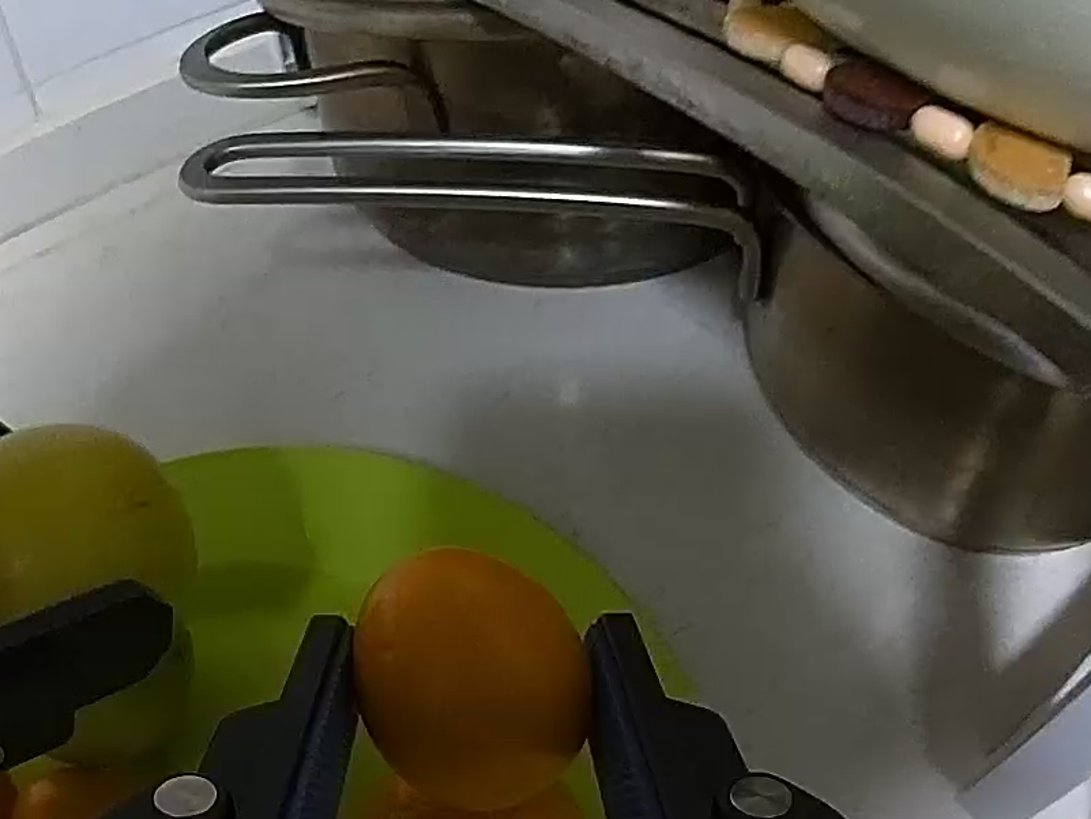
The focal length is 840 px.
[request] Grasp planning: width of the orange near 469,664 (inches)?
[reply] About 1.2in.
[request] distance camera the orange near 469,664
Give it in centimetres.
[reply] Maybe 10.2cm.
